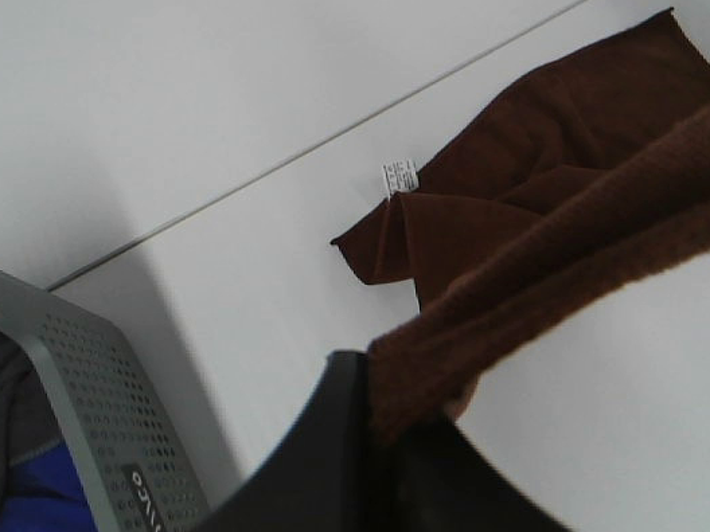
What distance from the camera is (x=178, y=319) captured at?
525 millimetres

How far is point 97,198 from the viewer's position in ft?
1.848

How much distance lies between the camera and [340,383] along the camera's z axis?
0.337 ft

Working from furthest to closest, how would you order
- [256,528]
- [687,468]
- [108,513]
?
[687,468]
[108,513]
[256,528]

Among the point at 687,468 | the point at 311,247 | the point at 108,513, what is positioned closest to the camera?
the point at 108,513

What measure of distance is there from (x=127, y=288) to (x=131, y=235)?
0.143ft

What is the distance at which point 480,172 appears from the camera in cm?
50.7

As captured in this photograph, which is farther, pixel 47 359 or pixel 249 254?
pixel 249 254

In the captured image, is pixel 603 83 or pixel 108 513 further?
pixel 603 83

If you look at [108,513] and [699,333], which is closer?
[108,513]

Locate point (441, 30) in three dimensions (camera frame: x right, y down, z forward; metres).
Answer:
(0.073, -0.197, 0.544)

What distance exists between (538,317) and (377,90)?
479 millimetres

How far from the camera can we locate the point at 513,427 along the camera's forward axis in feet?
1.511

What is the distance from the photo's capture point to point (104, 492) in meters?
0.324

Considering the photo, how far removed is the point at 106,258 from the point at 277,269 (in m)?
0.145

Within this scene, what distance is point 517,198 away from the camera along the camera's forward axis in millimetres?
487

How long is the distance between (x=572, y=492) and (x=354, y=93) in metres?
0.339

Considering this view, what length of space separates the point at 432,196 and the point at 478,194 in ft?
0.120

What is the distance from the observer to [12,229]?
57.0cm

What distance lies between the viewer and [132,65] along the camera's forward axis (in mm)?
589

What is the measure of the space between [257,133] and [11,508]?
12.48 inches

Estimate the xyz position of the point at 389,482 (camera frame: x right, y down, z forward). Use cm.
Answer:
(0.5, 2.9, 9.1)

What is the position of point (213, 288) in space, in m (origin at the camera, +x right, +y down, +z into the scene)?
(-0.111, 0.017, 0.525)
